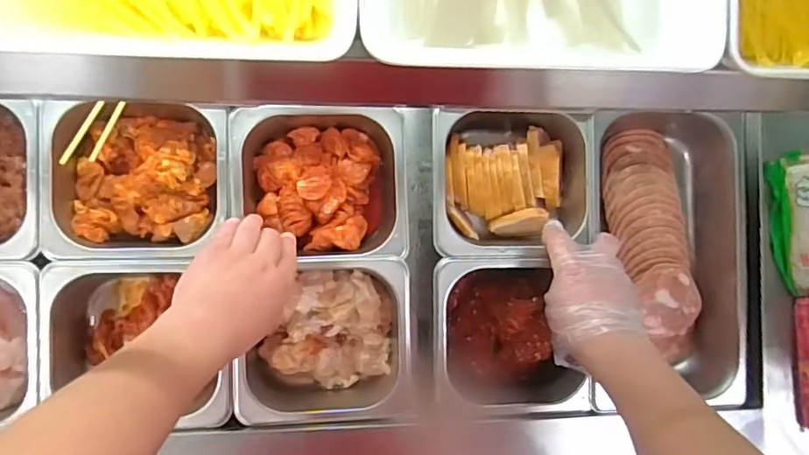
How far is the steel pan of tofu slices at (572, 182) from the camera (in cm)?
63.4
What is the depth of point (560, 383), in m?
0.592
